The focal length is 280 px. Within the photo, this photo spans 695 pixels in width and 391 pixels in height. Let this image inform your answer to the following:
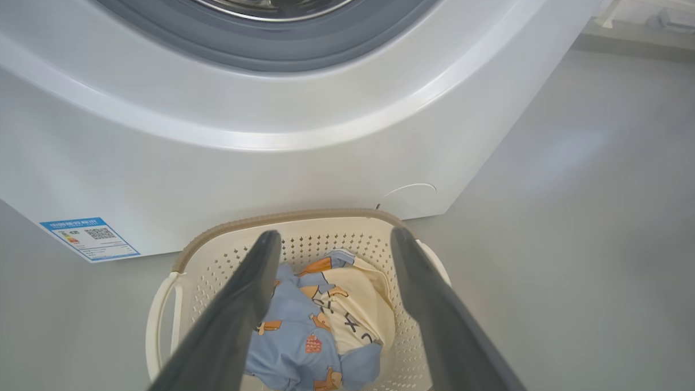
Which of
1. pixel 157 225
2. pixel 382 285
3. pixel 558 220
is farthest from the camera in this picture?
pixel 558 220

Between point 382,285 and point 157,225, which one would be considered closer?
point 157,225

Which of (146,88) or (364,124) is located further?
(364,124)

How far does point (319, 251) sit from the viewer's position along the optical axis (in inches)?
16.04

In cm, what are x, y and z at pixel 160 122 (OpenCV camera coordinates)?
(-16.5, -6.4, 24.2)

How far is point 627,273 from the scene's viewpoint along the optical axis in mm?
544

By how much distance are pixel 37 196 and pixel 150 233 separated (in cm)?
11.7

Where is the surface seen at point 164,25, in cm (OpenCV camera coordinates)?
(-13.1, -12.2, 19.3)

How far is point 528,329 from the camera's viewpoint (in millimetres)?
448

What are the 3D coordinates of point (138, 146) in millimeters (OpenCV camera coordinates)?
(-187, -44, 246)

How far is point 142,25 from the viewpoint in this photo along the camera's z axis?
18.8 centimetres

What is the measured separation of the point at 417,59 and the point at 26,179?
1.244 feet

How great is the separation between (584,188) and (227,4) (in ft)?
2.675

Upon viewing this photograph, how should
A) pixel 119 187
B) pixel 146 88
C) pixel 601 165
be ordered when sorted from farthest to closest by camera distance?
pixel 601 165, pixel 119 187, pixel 146 88

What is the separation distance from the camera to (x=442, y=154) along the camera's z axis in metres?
0.370

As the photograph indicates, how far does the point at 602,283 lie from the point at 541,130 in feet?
1.485

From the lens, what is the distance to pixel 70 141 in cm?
22.3

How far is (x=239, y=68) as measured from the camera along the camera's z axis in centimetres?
23.3

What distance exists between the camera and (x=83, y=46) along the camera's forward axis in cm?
18.3

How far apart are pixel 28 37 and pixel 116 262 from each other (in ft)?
1.109

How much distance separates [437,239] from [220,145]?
15.69 inches

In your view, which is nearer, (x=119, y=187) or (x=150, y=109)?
(x=150, y=109)

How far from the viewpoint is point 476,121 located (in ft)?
1.091
